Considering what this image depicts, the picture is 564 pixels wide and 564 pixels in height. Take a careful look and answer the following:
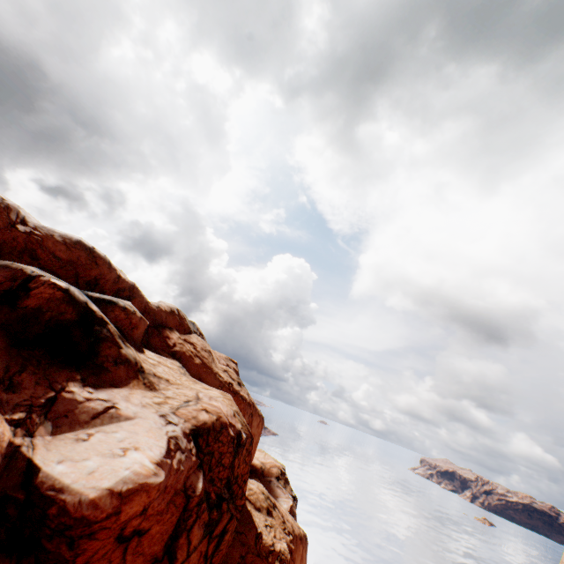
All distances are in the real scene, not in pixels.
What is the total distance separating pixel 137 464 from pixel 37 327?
10.0 meters

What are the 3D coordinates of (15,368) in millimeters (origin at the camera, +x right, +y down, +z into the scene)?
(-12629, 4112, 13359)

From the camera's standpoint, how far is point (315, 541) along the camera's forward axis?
58969 mm

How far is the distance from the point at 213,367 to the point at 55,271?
771 inches

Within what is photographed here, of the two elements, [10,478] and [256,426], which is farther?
[256,426]

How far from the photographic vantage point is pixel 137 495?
11.1 m

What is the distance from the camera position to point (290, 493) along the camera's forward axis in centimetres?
4066

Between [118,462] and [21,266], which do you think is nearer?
[118,462]

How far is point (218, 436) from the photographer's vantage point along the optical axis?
708 inches

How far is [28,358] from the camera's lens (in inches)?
564

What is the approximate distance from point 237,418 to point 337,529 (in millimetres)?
70041

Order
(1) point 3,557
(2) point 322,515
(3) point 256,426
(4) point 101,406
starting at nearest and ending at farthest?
(1) point 3,557, (4) point 101,406, (3) point 256,426, (2) point 322,515

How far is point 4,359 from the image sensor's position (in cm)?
1330

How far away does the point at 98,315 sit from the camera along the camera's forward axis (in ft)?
63.2

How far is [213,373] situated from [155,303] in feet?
34.3

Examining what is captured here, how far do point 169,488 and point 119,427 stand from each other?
3.99 meters

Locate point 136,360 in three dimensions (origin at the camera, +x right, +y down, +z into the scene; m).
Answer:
(-10.13, 5.48, 19.59)

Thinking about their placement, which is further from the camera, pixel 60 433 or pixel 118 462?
pixel 60 433

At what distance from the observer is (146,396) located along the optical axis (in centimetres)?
1802

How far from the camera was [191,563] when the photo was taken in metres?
14.0

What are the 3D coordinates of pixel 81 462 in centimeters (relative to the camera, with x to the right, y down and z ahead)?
(-823, 739, 1157)

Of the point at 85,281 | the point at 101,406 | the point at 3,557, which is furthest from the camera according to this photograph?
the point at 85,281

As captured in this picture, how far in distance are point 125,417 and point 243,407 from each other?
2043cm
